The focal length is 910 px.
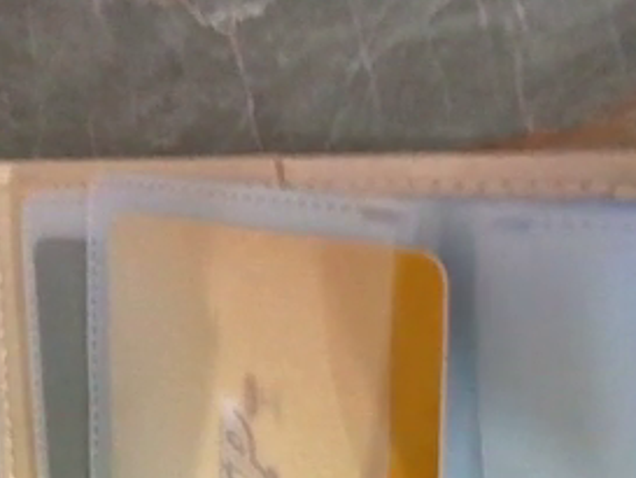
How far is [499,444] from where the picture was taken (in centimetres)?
9.9

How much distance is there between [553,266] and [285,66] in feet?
0.147

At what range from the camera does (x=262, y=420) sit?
0.395 feet

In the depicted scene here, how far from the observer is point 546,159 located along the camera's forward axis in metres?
0.097

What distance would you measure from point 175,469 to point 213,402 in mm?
14

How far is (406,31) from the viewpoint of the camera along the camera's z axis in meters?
0.106

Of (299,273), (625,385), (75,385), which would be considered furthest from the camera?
(75,385)

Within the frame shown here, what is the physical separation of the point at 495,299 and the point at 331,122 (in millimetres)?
31

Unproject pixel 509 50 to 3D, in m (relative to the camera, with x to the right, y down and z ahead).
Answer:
(0.021, -0.021, 0.098)

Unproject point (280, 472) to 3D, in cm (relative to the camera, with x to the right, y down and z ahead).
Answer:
(-0.5, 3.0, 11.9)

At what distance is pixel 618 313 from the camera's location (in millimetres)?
90

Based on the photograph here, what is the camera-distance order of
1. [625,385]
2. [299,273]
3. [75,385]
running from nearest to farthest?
[625,385] → [299,273] → [75,385]

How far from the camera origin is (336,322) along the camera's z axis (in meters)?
0.111

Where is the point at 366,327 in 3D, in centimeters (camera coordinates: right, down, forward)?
(0.6, 1.0, 10.8)

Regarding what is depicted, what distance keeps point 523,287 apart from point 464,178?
0.015 metres

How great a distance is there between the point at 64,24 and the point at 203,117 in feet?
0.105

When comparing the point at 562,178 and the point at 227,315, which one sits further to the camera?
the point at 227,315

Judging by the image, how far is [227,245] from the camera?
0.404ft

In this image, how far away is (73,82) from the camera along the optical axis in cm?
14.3

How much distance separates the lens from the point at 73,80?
0.143 meters

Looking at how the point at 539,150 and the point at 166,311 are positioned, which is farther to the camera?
the point at 166,311

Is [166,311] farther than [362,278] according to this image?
Yes
